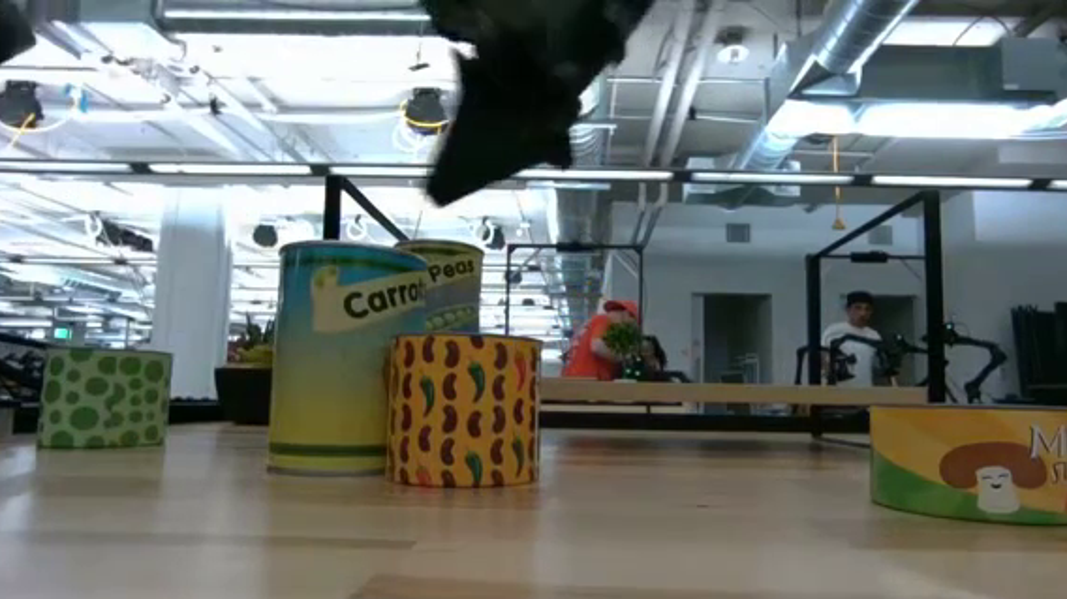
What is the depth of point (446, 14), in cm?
35.9
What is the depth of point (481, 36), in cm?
37.2
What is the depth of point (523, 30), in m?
0.261
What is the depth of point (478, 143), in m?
0.333
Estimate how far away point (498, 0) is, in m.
0.262
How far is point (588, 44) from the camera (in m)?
0.335
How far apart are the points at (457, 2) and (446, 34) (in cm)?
9.6
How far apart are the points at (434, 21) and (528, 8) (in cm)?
13.9
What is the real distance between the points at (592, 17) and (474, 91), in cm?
7.5
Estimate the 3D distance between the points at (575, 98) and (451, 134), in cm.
7.5
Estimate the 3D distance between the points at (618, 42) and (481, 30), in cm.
8.3
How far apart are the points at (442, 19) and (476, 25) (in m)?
0.023
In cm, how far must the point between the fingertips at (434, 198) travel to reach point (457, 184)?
1.9
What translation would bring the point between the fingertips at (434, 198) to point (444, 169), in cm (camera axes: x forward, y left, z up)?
-1.5, -0.9, 1.2
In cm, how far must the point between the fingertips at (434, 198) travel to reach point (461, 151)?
3.4
